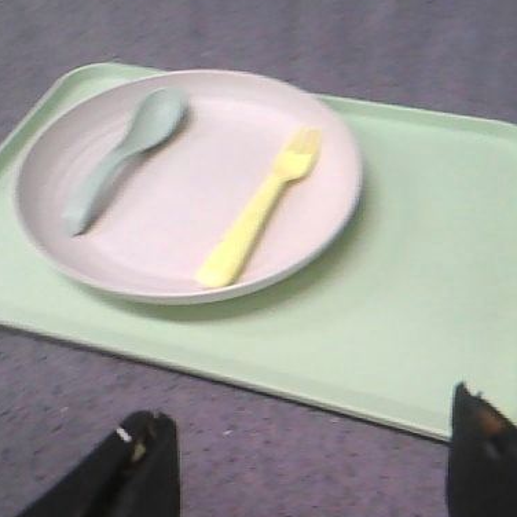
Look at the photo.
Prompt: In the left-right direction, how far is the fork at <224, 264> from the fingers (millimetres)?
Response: 49 mm left

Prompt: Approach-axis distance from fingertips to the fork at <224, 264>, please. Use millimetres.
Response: 293 mm

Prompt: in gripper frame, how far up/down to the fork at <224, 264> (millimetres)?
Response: 72 mm down

